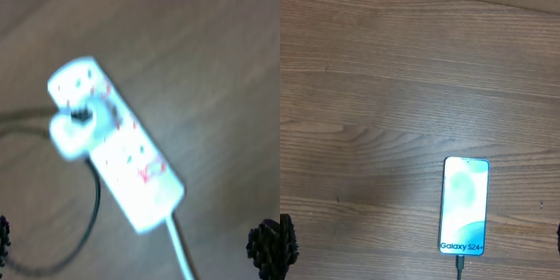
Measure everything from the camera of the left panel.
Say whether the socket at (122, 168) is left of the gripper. yes
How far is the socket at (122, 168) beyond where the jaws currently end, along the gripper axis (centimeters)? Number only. 16
